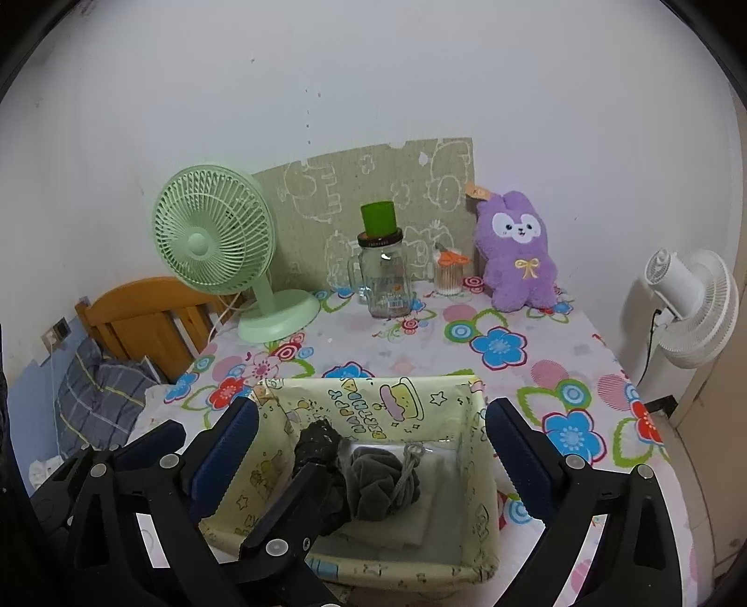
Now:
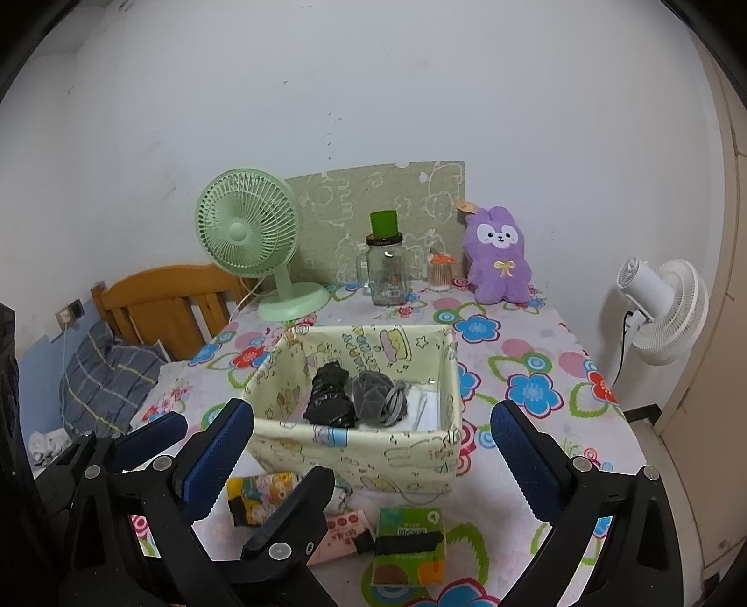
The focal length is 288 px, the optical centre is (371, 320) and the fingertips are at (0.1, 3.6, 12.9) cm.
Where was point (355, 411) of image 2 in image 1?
[349, 511]
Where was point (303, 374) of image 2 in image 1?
[284, 434]
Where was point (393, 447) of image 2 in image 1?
[402, 589]
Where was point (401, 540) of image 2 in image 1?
out of view
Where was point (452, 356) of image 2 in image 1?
[485, 434]
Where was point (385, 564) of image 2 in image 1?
out of view
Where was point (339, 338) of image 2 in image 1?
[324, 395]
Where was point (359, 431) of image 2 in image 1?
[355, 569]
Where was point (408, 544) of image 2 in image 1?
out of view
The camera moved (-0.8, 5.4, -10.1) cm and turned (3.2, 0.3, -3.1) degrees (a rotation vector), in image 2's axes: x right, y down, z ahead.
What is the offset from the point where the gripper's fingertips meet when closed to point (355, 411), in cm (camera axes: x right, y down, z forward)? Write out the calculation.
Match in image 1: (349, 511)
Lens distortion: too large to triangulate
Depth ≈ 27.3 cm
Right of the camera ≈ -1.6 cm
Down from the camera ≈ 9.0 cm
From the fingertips = (right, down, depth) - fingertips = (-1.6, 9.0, 27.3) - (0.1, 3.6, 12.9) = (-1.7, 5.4, 14.4) cm
Between the fingers? no
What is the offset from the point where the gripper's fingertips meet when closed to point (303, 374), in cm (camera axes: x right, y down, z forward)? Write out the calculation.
Match in image 1: (284, 434)
Lens distortion: too large to triangulate
Depth ≈ 35.6 cm
Right of the camera ≈ -8.6 cm
Down from the camera ≈ 6.9 cm
From the fingertips = (right, down, depth) - fingertips = (-8.6, 6.9, 35.6) - (0.1, 3.6, 12.9) = (-8.7, 3.3, 22.7) cm
Between the fingers? no
